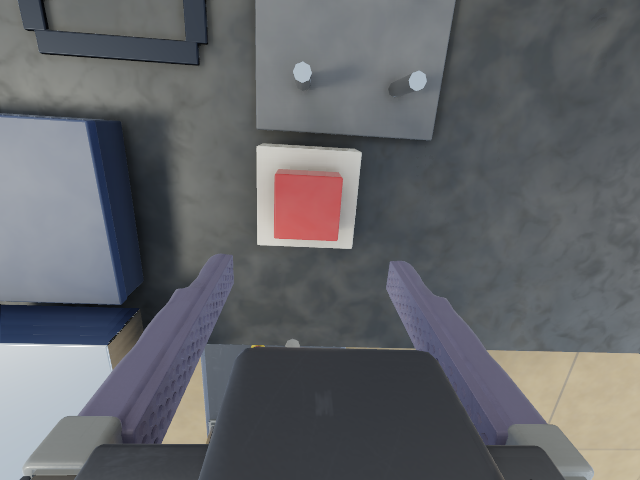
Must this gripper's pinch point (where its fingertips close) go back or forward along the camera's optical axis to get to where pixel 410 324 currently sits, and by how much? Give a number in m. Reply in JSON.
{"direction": "back", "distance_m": 0.035}

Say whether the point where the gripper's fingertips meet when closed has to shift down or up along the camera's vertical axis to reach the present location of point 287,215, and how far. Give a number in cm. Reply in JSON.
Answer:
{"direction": "up", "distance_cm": 4.1}

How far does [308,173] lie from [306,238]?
0.065 m

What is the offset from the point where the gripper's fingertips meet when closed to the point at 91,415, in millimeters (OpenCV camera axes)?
(-46, 22, -97)

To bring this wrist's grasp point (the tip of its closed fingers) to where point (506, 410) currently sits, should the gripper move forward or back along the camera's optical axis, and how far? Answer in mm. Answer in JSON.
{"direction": "back", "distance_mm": 89}

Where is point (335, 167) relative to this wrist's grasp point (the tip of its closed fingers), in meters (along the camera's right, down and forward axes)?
(0.021, -0.094, 0.170)

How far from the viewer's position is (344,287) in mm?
439

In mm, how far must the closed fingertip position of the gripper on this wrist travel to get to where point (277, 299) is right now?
286

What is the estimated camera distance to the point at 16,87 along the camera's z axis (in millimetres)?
339

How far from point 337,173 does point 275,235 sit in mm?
90

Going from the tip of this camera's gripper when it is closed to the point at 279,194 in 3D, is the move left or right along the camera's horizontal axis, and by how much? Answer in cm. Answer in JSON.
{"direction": "left", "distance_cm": 3.5}

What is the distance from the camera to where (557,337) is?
0.484 m

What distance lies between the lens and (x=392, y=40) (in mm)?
329

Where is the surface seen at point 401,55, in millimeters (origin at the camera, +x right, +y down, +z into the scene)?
(85, -194, 334)

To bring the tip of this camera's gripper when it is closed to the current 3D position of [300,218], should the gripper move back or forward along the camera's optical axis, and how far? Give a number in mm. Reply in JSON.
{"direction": "forward", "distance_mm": 149}

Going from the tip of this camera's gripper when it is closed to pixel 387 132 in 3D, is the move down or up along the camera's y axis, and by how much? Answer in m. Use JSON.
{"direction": "up", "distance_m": 0.138}

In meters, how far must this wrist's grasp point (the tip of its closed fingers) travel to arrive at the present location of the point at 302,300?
0.284

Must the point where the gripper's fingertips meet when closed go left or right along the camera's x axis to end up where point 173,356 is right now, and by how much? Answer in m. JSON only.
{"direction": "left", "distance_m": 0.037}

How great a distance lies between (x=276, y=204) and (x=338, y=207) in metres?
0.061

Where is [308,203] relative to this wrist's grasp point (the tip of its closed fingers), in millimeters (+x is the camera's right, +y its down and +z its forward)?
(-7, -53, 145)
